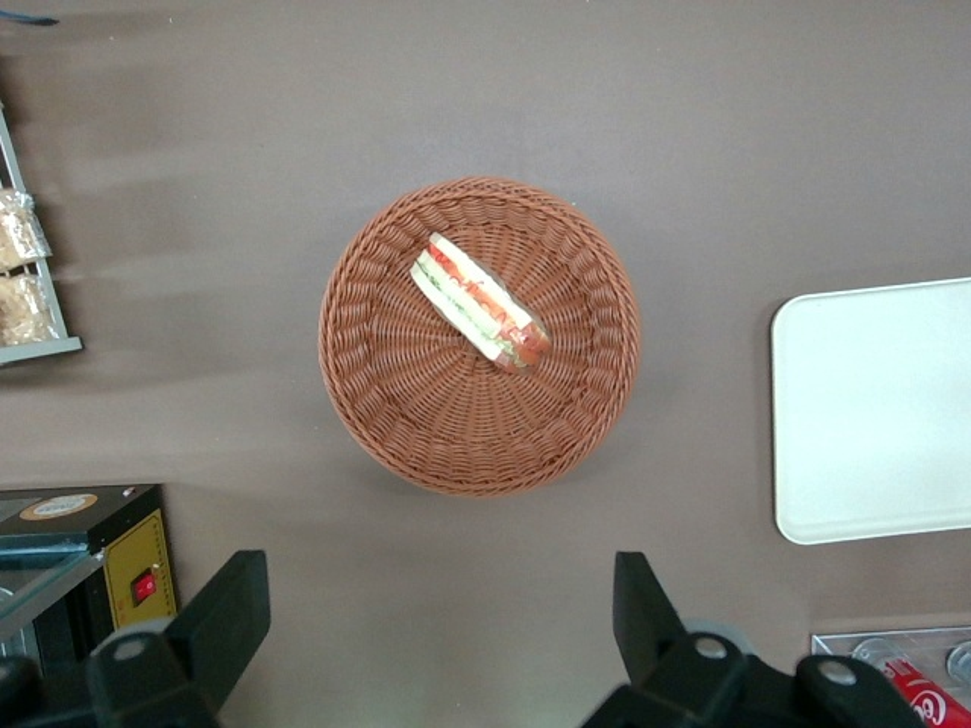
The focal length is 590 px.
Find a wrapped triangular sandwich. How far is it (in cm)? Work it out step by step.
Location: (481, 301)
Opposite edges: (455, 328), (498, 283)
Size in pixels = sqrt((498 - 455)^2 + (328 - 283)^2) = 62 px
Actual size: about 5.1 cm
Distance from the camera = focal length * actual size / size in pixels = 590 * 5.1 / 62 = 48.5 cm
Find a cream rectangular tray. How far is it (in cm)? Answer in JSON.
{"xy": [880, 411], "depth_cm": 60.5}
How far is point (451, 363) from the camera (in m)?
0.584
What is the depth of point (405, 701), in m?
0.662
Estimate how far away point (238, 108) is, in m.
0.554
